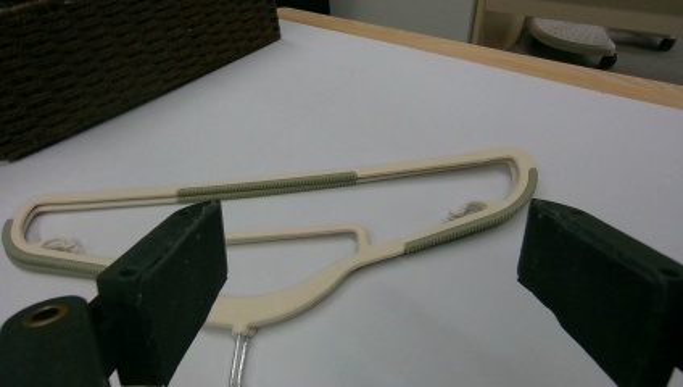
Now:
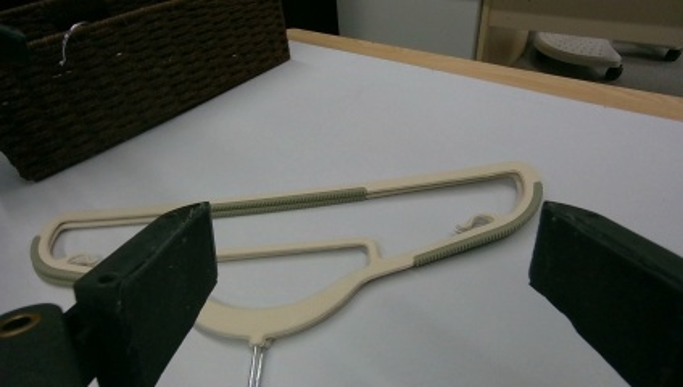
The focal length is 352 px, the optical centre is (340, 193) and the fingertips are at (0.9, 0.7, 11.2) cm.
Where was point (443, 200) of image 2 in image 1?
[436, 186]
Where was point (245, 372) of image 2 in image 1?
[228, 362]
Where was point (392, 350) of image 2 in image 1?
[379, 340]
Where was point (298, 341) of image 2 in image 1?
[283, 329]
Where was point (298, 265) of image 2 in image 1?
[285, 251]
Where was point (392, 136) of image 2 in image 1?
[384, 119]
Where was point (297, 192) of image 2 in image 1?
[285, 176]
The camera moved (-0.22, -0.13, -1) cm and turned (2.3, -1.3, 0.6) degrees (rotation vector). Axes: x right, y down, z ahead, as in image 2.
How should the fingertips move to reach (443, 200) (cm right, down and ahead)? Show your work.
Same point in image 1: (436, 186)
Lens distortion: small
Corrected for the turn = (436, 186) rotated by (-2.3, 1.3, -0.6) degrees = (445, 199)
Shift in x = 445 - 443 = 2 px, too small to triangulate
Estimated depth ≈ 27.9 cm
Right of the camera = (x - centre x) * depth / focal length = (443 - 340) * 27.9 / 352 = 8.2 cm
Down from the camera = (y - centre y) * depth / focal length = (200 - 193) * 27.9 / 352 = 0.6 cm
From the fingertips = (right, down, depth) - fingertips = (8.2, 0.6, 27.9) - (0.9, 0.7, 11.2) = (7.3, -0.1, 16.7) cm
Would closing now pinch that exact spot? no
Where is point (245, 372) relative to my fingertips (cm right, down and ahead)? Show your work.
Same point in image 1: (228, 362)
Lens distortion: small
Corrected for the turn = (228, 362) rotated by (-2.3, 1.3, -0.6) degrees = (236, 380)
Shift in x = 236 - 245 = -9 px, too small to triangulate
Estimated depth ≈ 19.7 cm
Right of the camera ≈ -5.4 cm
Down from the camera ≈ 10.2 cm
From the fingertips = (right, down, depth) - fingertips = (-5.4, 10.2, 19.7) - (0.9, 0.7, 11.2) = (-6.3, 9.5, 8.5) cm
Would closing now pinch that exact spot? no
